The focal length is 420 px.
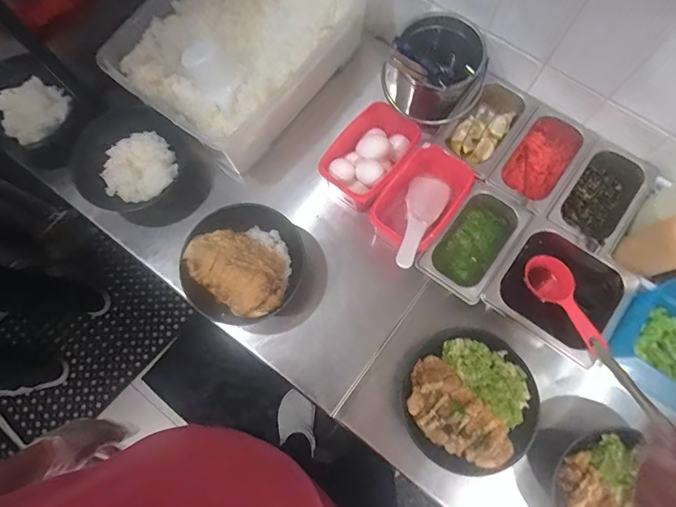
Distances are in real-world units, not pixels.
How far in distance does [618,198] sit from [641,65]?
217 millimetres

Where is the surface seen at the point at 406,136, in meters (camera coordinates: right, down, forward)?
(0.115, -0.195, 0.700)

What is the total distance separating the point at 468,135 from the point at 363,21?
280mm

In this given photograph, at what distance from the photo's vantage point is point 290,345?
657 mm

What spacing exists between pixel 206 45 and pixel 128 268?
1.088 m

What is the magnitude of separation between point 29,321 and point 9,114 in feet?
3.344

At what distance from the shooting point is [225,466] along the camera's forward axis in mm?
370

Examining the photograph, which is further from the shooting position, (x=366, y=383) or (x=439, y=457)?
(x=366, y=383)

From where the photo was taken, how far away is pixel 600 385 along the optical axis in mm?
609

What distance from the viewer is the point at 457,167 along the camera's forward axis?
2.216ft

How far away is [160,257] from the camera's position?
678 millimetres

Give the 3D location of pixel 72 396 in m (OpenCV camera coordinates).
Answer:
(-0.892, 0.478, 1.408)

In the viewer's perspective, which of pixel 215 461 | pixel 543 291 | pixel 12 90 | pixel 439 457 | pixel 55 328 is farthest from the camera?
pixel 55 328

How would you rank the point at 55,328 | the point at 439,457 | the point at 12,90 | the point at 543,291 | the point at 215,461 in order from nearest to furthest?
the point at 215,461, the point at 439,457, the point at 543,291, the point at 12,90, the point at 55,328

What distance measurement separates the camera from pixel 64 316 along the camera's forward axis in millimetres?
1455

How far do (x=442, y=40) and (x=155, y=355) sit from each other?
4.238 feet

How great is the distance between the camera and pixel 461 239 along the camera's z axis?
0.685 m

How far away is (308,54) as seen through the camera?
2.126ft

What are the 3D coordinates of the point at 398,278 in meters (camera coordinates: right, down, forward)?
(0.099, 0.040, 0.690)

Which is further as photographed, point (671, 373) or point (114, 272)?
point (114, 272)

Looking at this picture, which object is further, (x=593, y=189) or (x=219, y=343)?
(x=219, y=343)

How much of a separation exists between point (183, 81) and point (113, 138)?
6.00 inches

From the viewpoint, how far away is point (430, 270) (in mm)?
616
